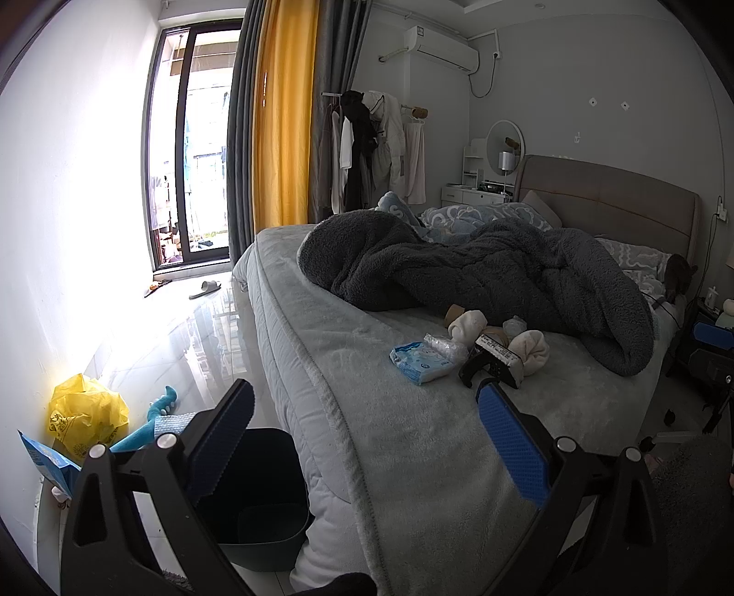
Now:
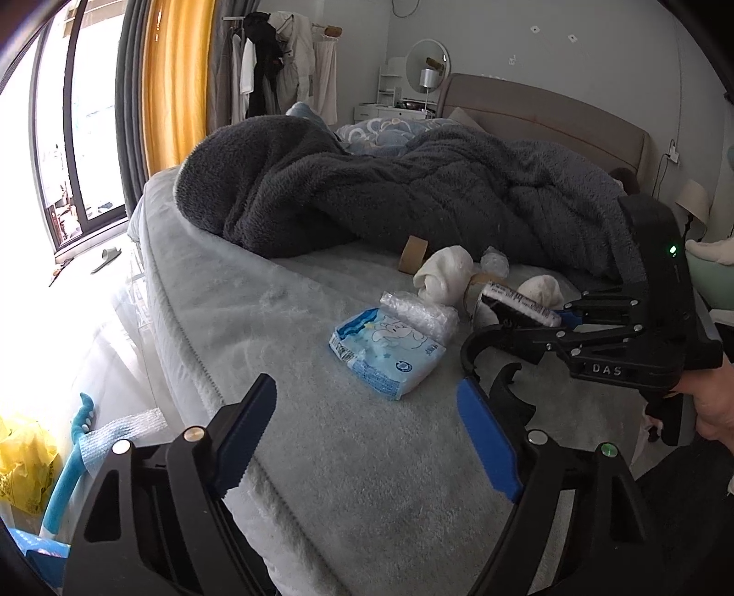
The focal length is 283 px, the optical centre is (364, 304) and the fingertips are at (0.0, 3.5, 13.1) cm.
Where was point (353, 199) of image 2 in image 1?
[418, 277]
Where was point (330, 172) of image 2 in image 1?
[405, 258]
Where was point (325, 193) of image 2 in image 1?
[401, 272]
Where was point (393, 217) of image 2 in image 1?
[444, 292]
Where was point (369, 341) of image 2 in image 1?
[411, 355]
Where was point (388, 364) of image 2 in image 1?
[417, 363]
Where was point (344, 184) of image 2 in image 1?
[413, 267]
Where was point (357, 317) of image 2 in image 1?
[408, 344]
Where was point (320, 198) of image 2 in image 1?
[397, 275]
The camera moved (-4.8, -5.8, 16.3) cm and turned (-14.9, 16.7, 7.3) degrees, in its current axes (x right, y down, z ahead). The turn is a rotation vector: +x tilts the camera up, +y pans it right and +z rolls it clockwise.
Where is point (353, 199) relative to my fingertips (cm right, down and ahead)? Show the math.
Same point in image 1: (418, 277)
Lens distortion: too large to triangulate
Depth by eye ≈ 30.1 cm
Right of the camera ≈ -1.3 cm
Down from the camera ≈ -11.7 cm
Offset = (right, down, depth) - fingertips = (-1.3, -11.7, 30.1) - (0.0, 3.5, 13.1) = (-1.3, -15.2, 17.0) cm
Between the fingers? no
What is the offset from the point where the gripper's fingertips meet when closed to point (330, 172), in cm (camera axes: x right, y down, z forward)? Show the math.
Same point in image 1: (405, 258)
Lens distortion: too large to triangulate
Depth by eye ≈ 28.3 cm
Right of the camera ≈ -3.7 cm
Down from the camera ≈ -14.3 cm
Offset = (right, down, depth) - fingertips = (-3.7, -14.3, 28.3) - (0.0, 3.5, 13.1) = (-3.7, -17.8, 15.2) cm
Between the fingers? no
